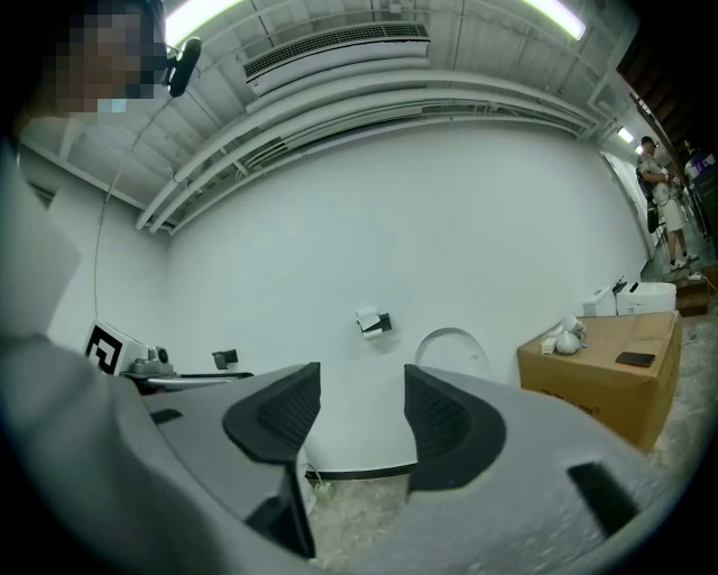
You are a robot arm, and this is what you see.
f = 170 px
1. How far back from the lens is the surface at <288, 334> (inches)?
Depth: 39.8 inches.
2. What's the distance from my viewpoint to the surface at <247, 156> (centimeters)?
115.8 centimeters from the camera.
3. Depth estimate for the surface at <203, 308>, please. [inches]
About 45.7 inches from the camera.
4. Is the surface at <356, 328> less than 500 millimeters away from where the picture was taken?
no
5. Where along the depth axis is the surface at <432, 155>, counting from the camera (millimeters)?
About 1106 millimeters.
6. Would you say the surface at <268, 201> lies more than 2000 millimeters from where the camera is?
no
